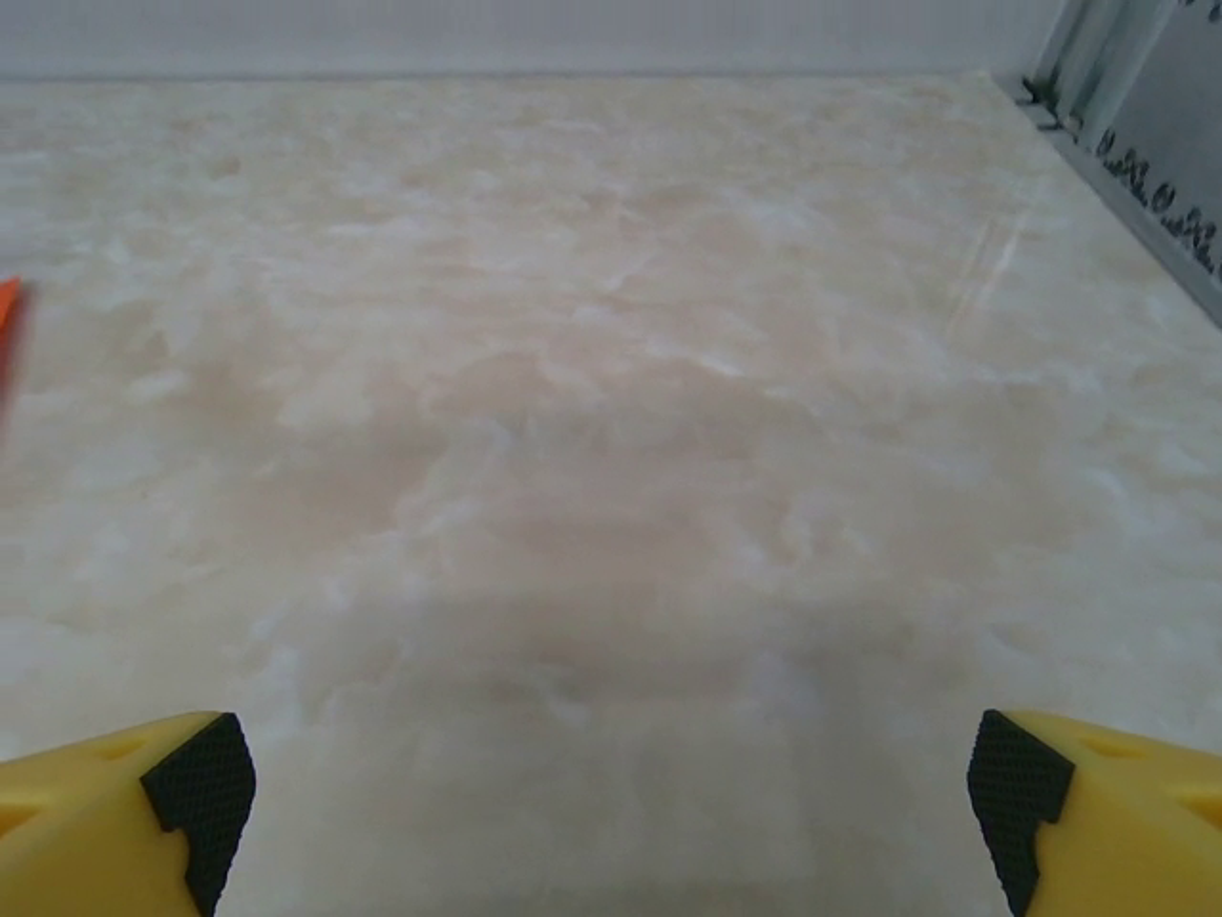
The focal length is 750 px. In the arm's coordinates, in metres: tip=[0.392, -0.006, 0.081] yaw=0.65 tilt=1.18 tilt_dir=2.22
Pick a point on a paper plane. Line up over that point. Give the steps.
Paper plane: at (6, 316)
Spot straight below the gripper: (611, 890)
Offset right in the picture ≈ -0.200 m
Offset up in the picture ≈ 0.166 m
Picture right, in the arm's axes = (cos(yaw), sin(yaw)) = (cos(0.65), sin(0.65)) = (0.796, 0.605)
Picture up, in the arm's axes = (-sin(yaw), cos(yaw)) = (-0.605, 0.796)
Move = offset right × picture right + offset up × picture up = -0.200 × (0.796, 0.605) + 0.166 × (-0.605, 0.796) = (-0.260, 0.011) m
New position = tip + move = (0.392, -0.006) + (-0.260, 0.011) = (0.132, 0.005) m
Distance to move = √((-0.260)² + 0.011²) = 0.260 m
Lined up before the move (within 0.02 m)? 0.260 ≥ 0.02, so no
